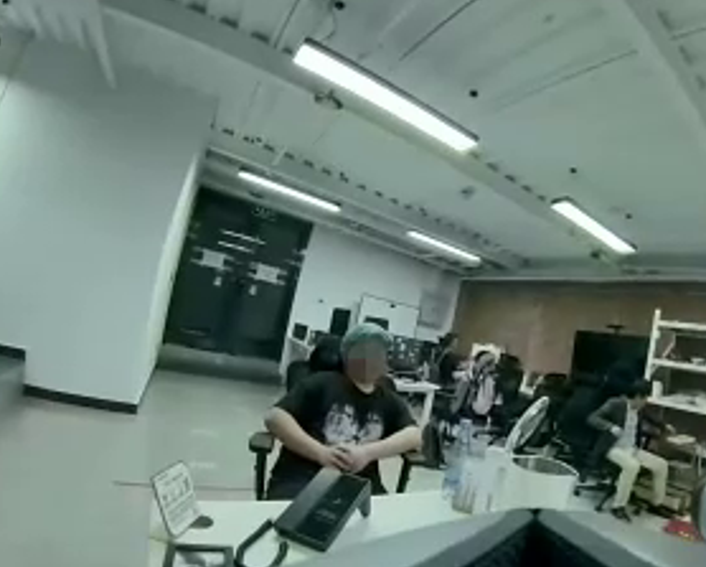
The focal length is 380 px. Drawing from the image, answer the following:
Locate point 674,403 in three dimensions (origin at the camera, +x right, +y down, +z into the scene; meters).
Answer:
(3.080, 1.197, 2.742)

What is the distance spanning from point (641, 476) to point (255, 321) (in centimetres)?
532.6

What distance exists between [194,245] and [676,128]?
19.200 feet

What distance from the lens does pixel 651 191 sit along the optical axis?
2.624 m

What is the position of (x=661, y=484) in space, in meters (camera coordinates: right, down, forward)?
(2.458, 1.750, 2.227)

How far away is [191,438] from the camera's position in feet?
10.866

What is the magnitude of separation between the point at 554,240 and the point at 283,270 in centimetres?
388.6

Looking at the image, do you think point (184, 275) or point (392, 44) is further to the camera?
point (184, 275)

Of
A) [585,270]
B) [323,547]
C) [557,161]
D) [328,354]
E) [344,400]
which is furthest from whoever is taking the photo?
[585,270]

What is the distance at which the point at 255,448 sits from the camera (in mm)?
1322

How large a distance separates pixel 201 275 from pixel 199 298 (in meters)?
0.314

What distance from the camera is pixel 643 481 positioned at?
2.463m

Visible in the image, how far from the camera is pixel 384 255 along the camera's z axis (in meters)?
5.904

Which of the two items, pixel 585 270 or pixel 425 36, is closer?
pixel 425 36

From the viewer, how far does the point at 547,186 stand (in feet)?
11.046

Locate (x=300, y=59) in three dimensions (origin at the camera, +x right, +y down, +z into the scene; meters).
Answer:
(-0.346, -1.174, 2.062)

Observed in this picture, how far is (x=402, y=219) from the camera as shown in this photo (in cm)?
527.6

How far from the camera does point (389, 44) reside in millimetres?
2304

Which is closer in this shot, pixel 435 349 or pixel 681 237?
pixel 681 237

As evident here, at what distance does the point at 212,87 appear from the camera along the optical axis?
356.9cm

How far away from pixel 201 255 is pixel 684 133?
584.1cm

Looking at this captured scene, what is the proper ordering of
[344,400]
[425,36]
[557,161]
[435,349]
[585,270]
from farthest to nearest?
[435,349] → [585,270] → [557,161] → [425,36] → [344,400]

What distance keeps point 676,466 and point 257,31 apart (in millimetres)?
4831
